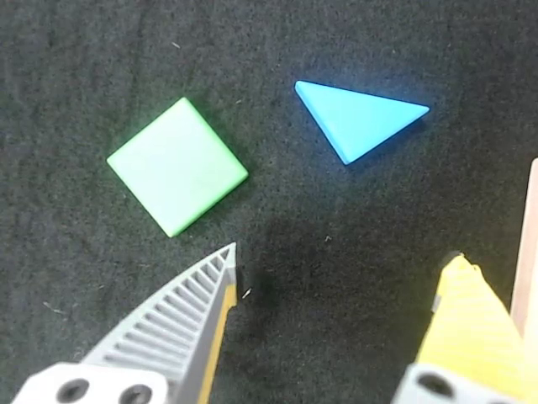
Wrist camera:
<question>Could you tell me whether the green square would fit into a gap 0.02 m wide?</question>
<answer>no</answer>
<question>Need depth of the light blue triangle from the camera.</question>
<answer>0.133 m</answer>
